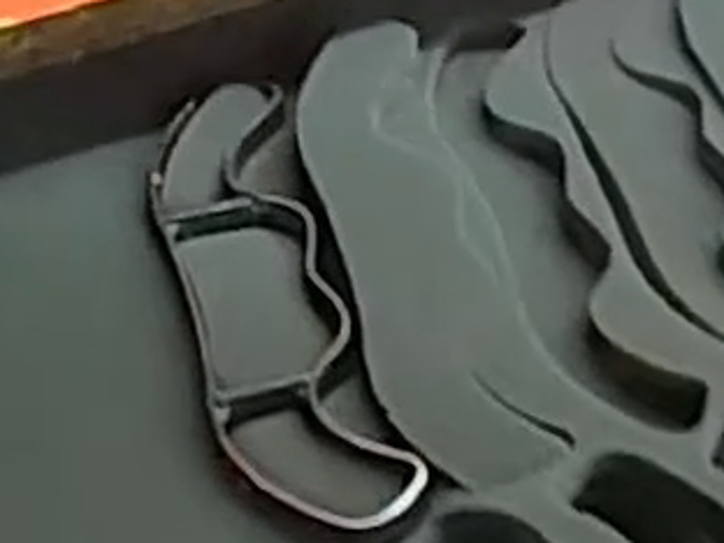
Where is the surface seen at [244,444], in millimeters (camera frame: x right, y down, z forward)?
(-38, 57, 517)

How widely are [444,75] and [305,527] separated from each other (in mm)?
203

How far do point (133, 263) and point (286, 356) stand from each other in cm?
8.0

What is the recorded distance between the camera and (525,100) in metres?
0.60

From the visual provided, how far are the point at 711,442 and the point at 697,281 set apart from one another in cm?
6.2

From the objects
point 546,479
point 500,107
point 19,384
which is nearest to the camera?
point 546,479

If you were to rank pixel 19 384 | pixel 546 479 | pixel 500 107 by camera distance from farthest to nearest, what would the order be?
pixel 500 107 > pixel 19 384 > pixel 546 479

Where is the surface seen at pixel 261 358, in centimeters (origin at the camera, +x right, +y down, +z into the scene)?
(-3.4, 2.9, 53.1)

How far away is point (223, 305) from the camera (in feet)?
1.80

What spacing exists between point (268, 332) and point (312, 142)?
0.263 ft

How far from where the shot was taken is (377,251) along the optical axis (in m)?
0.55

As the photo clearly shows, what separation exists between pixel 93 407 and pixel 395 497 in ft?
0.38

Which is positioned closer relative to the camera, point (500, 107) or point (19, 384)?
point (19, 384)

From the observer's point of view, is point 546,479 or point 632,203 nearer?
point 546,479

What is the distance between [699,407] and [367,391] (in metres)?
0.11

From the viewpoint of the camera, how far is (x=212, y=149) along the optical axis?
590 mm

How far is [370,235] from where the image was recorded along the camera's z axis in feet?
1.81

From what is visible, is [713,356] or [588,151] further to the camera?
[588,151]

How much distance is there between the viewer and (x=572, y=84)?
1.984 ft

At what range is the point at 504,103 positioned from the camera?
1.980 feet

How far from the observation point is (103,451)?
20.81 inches

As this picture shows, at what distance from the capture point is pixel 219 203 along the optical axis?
0.58 m

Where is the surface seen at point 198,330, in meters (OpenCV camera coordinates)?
(-0.056, 0.020, 0.540)
